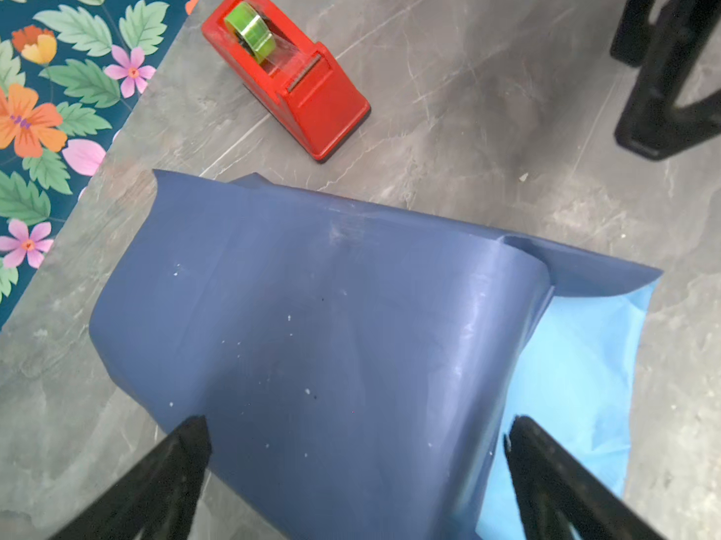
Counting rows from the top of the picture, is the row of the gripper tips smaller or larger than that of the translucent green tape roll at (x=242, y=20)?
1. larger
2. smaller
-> 1
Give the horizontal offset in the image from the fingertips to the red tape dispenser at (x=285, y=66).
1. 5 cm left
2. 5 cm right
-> 1
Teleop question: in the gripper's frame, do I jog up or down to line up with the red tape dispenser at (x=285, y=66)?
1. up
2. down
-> 1
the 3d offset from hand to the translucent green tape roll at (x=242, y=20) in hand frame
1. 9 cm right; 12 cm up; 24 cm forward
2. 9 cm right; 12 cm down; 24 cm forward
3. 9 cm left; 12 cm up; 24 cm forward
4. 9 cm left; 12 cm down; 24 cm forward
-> 3
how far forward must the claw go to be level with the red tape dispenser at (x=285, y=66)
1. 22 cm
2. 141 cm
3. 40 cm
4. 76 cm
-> 1
